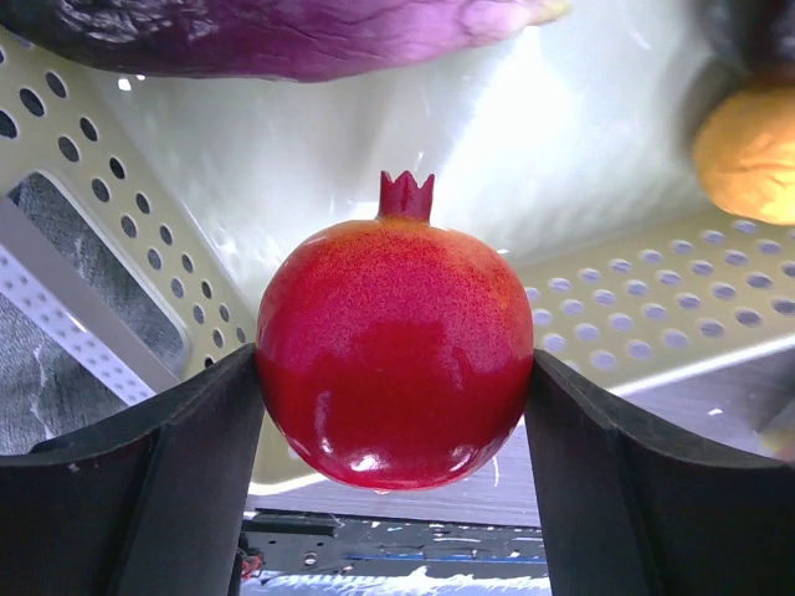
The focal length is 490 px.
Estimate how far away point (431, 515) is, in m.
0.420
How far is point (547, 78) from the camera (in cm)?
18.8
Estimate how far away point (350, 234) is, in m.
0.120
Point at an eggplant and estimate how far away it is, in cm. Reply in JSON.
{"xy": [296, 40], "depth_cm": 13.4}
